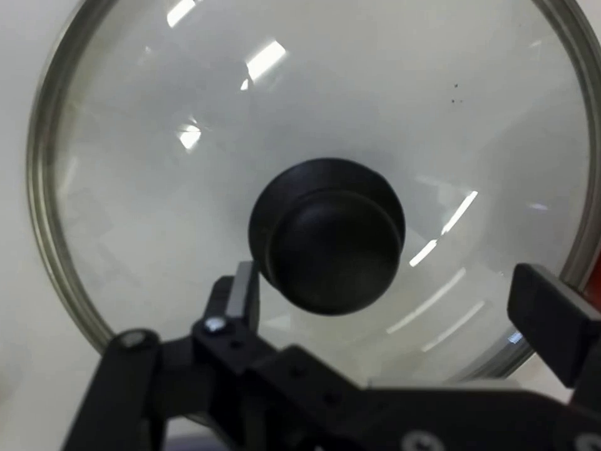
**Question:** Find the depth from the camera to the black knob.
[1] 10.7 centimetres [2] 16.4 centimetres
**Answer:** 2

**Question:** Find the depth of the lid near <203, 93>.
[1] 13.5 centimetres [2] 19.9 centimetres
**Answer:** 2

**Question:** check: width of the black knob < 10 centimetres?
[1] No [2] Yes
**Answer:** 2

